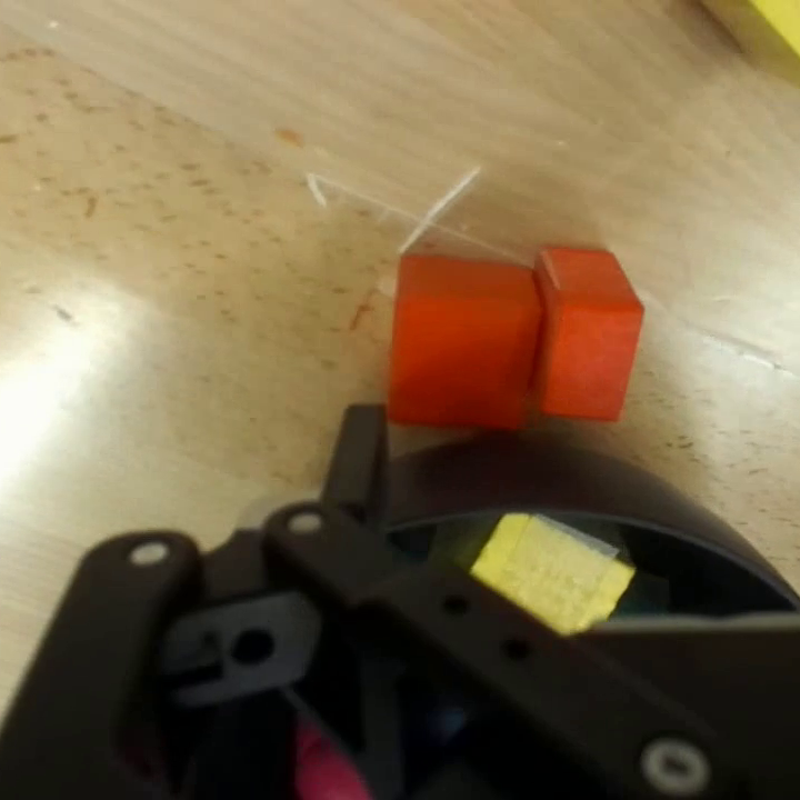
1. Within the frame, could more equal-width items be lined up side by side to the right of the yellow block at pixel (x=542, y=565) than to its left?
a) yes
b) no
b)
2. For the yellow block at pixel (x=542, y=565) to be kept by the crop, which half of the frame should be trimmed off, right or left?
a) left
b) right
a)
